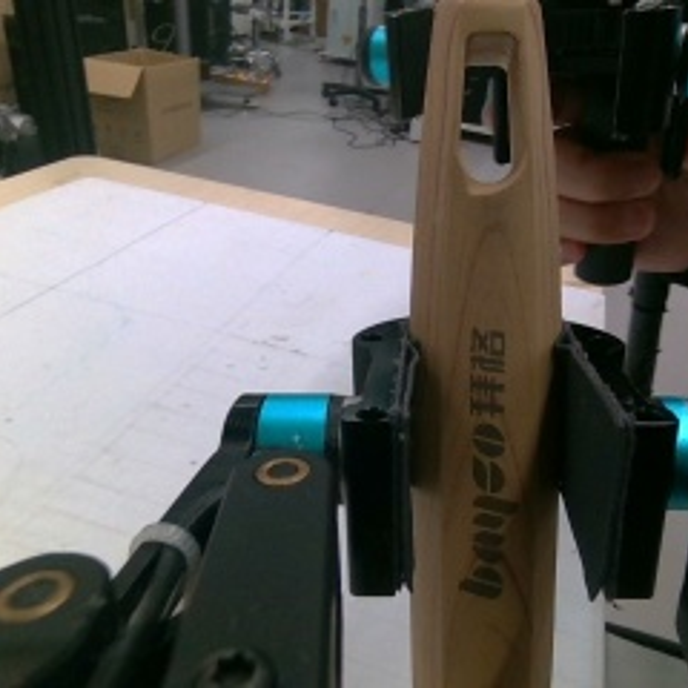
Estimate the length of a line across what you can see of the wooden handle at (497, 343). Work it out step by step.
Real size: about 1.8 cm
Opposite edges: (419, 343), (554, 343)
Size in the image = 554 - 419 = 135 px
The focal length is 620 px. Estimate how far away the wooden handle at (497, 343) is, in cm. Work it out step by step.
Depth = focal length * real size / size in the image = 620 * 1.8 / 135 = 8.3 cm
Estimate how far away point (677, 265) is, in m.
0.265
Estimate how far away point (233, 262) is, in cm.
48.5
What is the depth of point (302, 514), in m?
0.062
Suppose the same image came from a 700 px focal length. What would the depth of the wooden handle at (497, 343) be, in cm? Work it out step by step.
Depth = focal length * real size / size in the image = 700 * 1.8 / 135 = 9.3 cm
